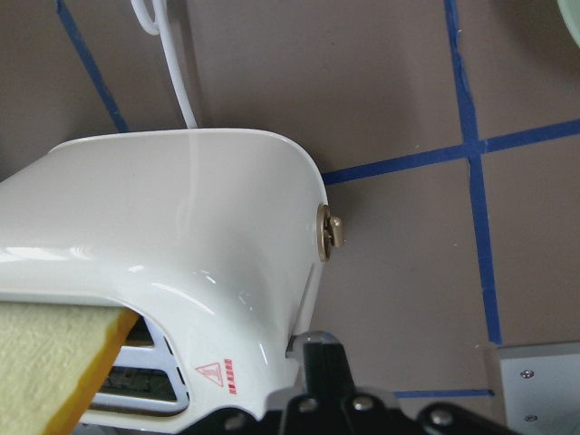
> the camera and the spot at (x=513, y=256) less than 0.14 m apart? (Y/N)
N
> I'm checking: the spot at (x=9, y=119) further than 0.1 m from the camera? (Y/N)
Y
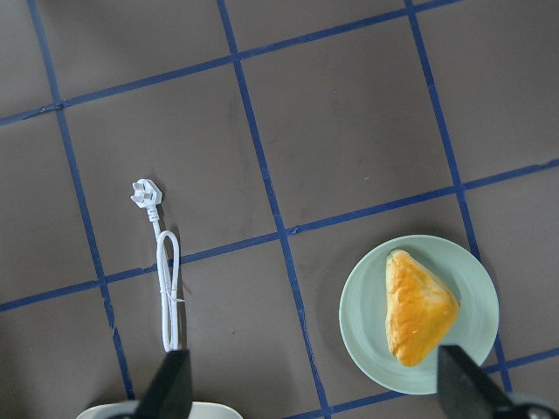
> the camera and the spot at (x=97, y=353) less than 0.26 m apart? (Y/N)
N
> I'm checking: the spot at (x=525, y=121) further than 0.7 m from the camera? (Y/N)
N
